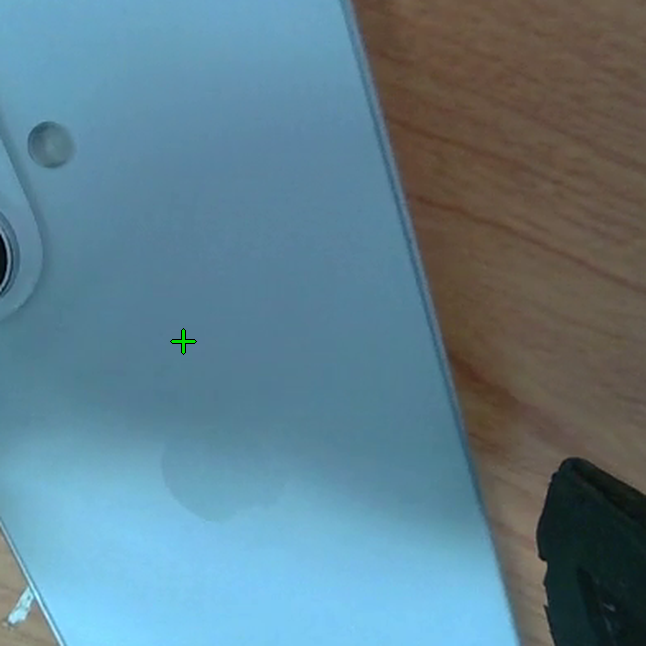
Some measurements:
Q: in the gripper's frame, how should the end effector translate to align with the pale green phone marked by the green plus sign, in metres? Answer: 0.008 left, 0.022 up
